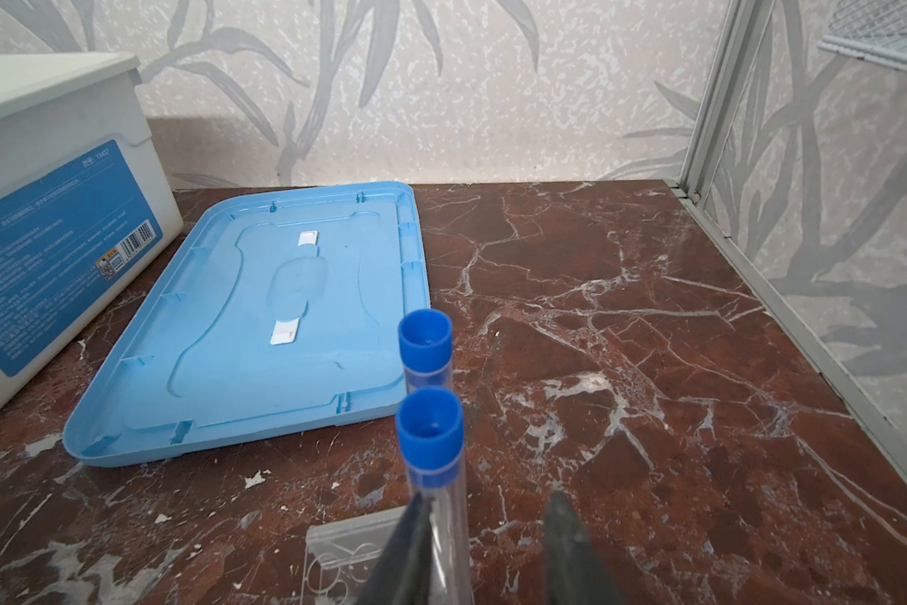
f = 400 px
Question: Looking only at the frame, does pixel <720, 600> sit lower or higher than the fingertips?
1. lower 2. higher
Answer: 1. lower

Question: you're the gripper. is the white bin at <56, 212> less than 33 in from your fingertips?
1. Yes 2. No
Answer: 1. Yes

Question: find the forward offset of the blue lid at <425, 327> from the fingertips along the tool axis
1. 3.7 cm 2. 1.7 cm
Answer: 1. 3.7 cm

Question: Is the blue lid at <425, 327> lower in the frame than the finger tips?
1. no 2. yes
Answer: 1. no

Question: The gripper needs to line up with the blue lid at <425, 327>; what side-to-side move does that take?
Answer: Left 1.5 cm.

